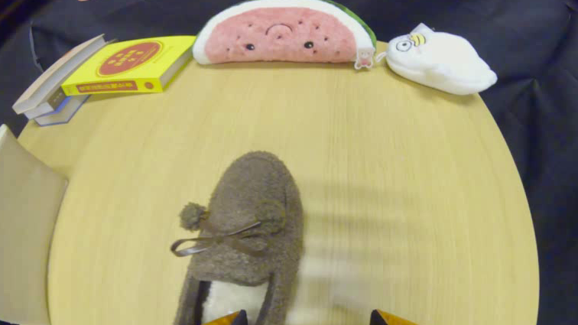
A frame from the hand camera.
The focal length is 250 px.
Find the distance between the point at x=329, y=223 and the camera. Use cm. Approximately 22.9cm.
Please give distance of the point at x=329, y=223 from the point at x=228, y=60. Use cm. Approximately 35.6cm.
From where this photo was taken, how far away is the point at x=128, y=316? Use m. Approximately 0.159m.
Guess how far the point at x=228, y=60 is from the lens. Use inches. Approximately 15.4in.
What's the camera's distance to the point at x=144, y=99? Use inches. Approximately 14.3in.
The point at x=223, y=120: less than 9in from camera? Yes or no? No.
